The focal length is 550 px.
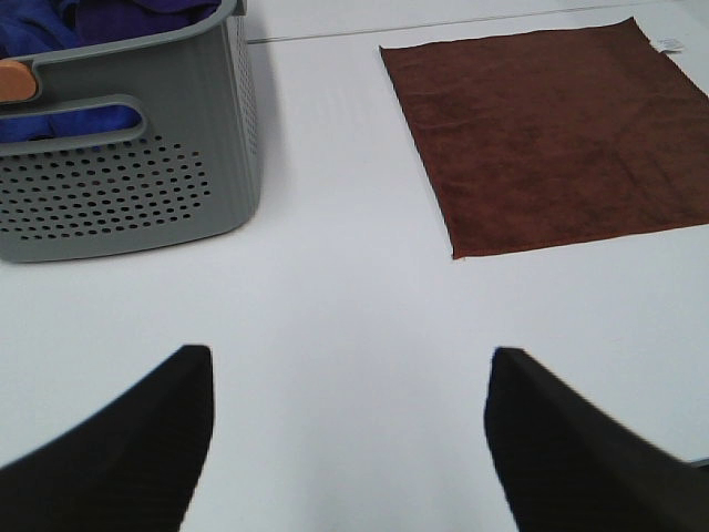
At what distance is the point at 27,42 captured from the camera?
46.5cm

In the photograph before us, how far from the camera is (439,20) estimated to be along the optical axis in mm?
718

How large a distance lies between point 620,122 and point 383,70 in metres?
0.264

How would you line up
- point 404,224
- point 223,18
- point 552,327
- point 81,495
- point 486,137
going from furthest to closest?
1. point 486,137
2. point 404,224
3. point 552,327
4. point 223,18
5. point 81,495

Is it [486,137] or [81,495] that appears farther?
[486,137]

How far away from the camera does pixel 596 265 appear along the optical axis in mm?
454

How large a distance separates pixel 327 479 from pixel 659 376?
0.243 meters

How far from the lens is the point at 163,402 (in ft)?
0.297

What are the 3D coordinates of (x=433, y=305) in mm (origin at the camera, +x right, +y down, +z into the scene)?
(64, 50, 430)

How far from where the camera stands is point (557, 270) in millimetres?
450

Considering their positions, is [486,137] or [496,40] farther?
[496,40]

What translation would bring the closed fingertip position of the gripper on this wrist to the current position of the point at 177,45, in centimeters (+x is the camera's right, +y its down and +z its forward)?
(-10.4, -14.8, 20.6)

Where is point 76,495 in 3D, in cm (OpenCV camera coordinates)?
(-3.2, 3.0, 6.5)

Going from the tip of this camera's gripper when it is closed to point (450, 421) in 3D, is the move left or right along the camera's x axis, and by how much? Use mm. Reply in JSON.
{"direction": "right", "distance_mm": 66}

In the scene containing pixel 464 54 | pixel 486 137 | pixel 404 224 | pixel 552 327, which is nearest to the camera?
pixel 552 327

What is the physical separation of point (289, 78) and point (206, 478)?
0.444 meters

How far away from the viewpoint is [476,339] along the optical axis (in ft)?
1.344

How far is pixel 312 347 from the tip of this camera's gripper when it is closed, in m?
0.291

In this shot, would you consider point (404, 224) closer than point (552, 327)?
No

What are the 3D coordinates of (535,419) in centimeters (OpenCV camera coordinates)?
(3.2, 3.1, 9.6)

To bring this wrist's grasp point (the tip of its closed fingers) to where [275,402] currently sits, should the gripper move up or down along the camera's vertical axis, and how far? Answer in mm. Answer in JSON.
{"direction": "down", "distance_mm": 79}

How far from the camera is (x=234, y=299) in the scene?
0.434m

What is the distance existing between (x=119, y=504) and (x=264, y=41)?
68.2 centimetres

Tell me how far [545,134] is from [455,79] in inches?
5.09

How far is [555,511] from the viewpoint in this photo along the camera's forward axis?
88 millimetres

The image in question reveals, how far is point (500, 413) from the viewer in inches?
4.42

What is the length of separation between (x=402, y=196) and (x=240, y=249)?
0.156 metres
